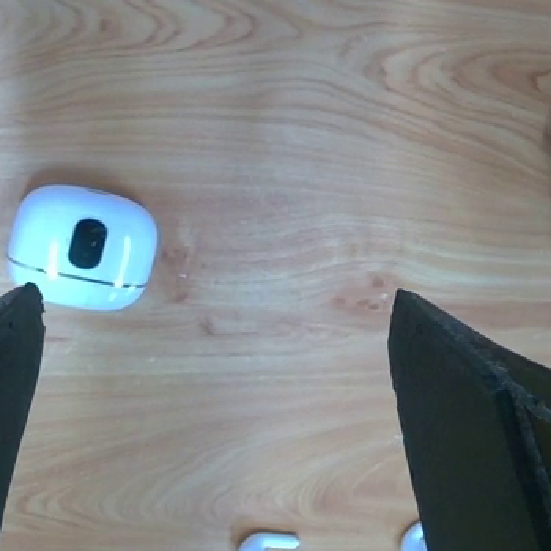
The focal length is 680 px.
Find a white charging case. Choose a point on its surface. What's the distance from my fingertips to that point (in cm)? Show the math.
Where the fingertips would meet: at (213, 305), depth ≈ 14.9 cm
White charging case: at (88, 274), depth ≈ 25.0 cm
Ahead = object depth - fingertip depth = 25.0 - 14.9 = 10.1 cm
Right of the fingertips ≈ -4.7 cm
Down from the fingertips ≈ 0.1 cm
Distance = √(ahead² + right² + down²) = √(10.1² + (-4.7)² + 0.1²) = 11.1 cm
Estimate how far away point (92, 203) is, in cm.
24.6
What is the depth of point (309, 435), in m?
0.321
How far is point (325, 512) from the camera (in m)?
0.337
